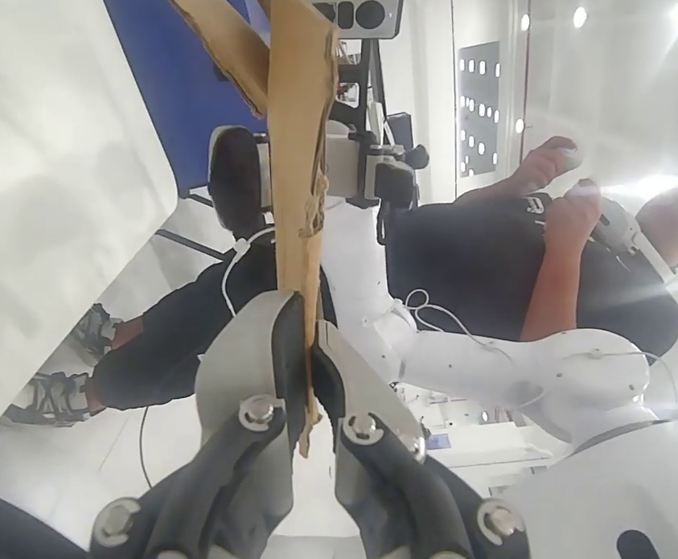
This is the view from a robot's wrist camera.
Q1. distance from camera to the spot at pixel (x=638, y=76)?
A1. The spot at pixel (x=638, y=76) sits about 494.9 centimeters away.

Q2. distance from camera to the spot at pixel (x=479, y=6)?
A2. The spot at pixel (x=479, y=6) sits about 655.4 centimeters away.

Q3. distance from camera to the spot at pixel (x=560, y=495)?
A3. The spot at pixel (x=560, y=495) sits about 31.9 centimeters away.

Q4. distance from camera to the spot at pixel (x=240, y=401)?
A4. The spot at pixel (x=240, y=401) sits about 9.8 centimeters away.

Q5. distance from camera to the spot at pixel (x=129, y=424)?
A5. The spot at pixel (x=129, y=424) sits about 127.6 centimeters away.

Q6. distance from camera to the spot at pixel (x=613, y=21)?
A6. The spot at pixel (x=613, y=21) sits about 515.2 centimeters away.

